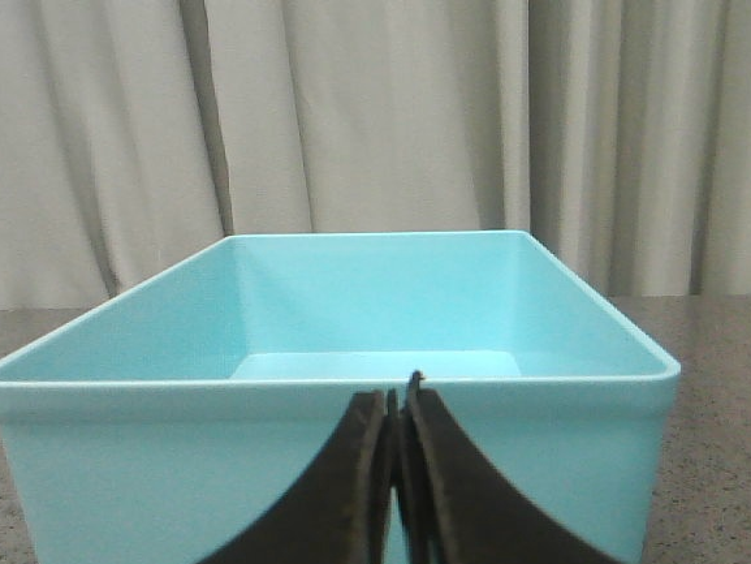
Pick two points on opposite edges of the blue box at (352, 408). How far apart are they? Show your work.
Real span ≈ 22.5 cm
Edges: (6, 446), (677, 374)
Apparent span = √((677 − 6)² + (446 − 374)²) = 675 px
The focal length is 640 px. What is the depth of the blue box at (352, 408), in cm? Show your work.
Distance = focal length × real span ÷ apparent span = 640 × 22.5 ÷ 675 = 21.3 cm
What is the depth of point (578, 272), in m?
0.716
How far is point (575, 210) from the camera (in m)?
0.696
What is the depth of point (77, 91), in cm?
65.9
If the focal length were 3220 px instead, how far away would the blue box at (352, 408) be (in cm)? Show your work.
Distance = focal length × real span ÷ apparent span = 3220 × 22.5 ÷ 675 = 107.3 cm
